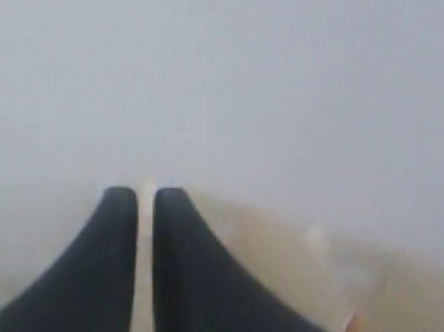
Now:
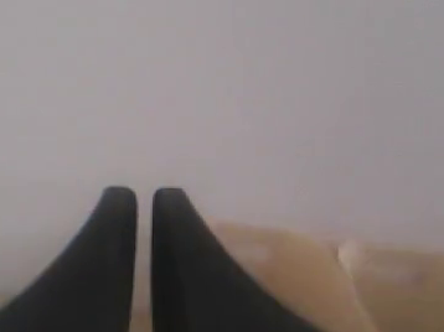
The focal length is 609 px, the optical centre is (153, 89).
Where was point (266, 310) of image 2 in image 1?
on the gripper
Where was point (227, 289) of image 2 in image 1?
on the gripper
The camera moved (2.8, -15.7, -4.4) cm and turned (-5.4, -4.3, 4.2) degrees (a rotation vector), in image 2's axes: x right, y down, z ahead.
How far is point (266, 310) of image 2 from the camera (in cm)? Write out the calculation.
In image 1: it moves with the camera, so can't triangulate
Depth: about 7.4 cm
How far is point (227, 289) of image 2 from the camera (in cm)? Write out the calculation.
In image 1: it moves with the camera, so can't triangulate
Depth: about 7.9 cm
